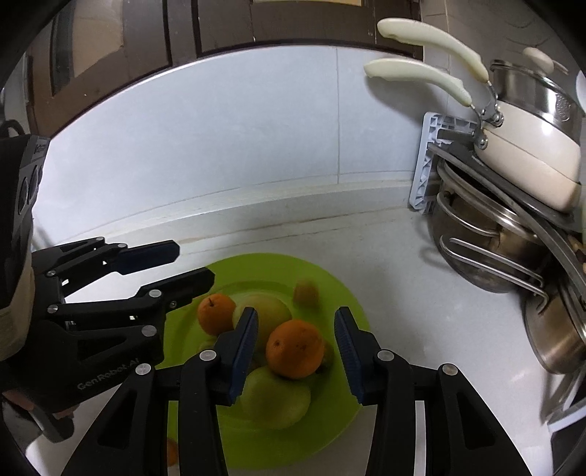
Prompt: What distance is there between the point at (x=245, y=243) and the point at (x=180, y=161), in metres?
Response: 0.146 m

Prompt: As seen in the photo, which lies farther from the camera: the point at (x=245, y=243) or the point at (x=477, y=300)?
Response: the point at (x=245, y=243)

Prompt: What's the camera depth reading for the point at (x=182, y=82), in metres?
Response: 0.182 m

Prompt: Which of these two is further from the camera: the point at (x=156, y=168), the point at (x=263, y=316)?
Response: the point at (x=156, y=168)

Prompt: Checking: how far is the point at (x=419, y=373) from my camera right now, in metres?
Response: 0.062 m

Prompt: what depth is the point at (x=180, y=161) at
Give it in metres.
Response: 0.250 m

